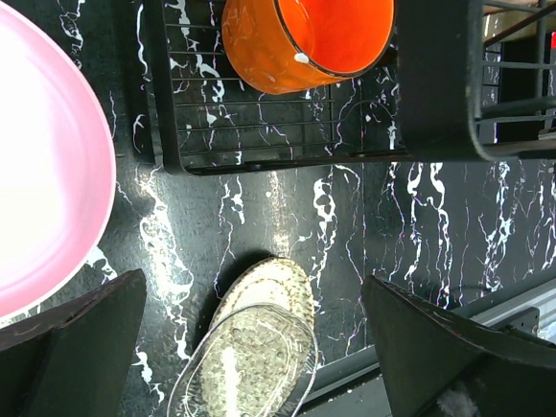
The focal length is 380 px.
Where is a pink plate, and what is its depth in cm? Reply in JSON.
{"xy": [34, 153], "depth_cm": 24.2}
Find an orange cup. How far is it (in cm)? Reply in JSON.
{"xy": [286, 45], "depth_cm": 20.9}
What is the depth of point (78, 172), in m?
0.251
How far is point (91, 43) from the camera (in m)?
0.253
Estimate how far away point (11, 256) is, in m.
0.245
